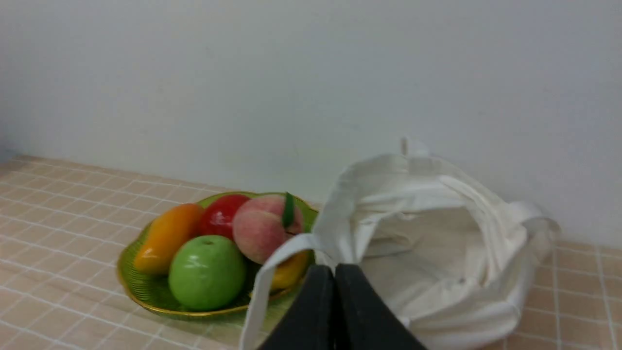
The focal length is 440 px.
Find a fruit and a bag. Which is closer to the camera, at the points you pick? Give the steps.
Fruit: pixel (208, 266), depth ≈ 46.9 cm
Bag: pixel (448, 247), depth ≈ 57.4 cm
Compare the depths: 46.9 < 57.4
Closer: fruit
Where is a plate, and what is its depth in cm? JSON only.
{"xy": [146, 287], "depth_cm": 52.2}
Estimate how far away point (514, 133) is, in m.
0.539
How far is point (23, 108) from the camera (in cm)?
87.7
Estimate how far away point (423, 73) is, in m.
0.544
